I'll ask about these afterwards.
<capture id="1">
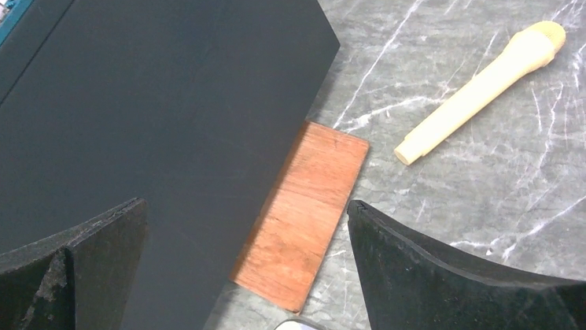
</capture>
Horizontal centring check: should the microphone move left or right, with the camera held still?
Left

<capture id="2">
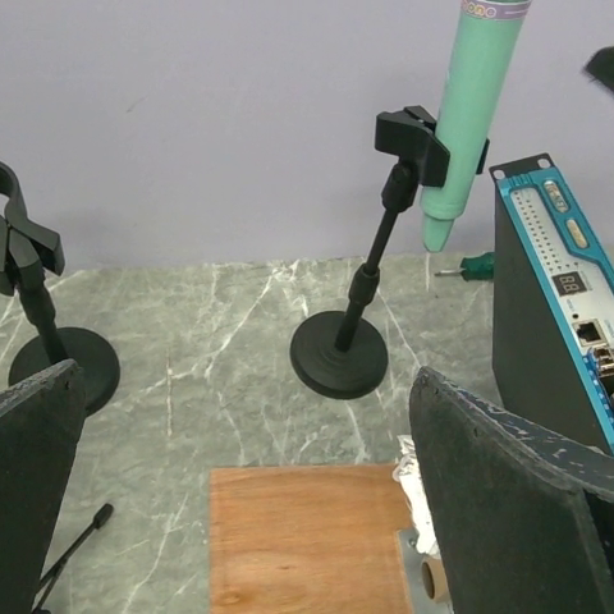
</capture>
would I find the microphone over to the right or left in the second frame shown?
Right

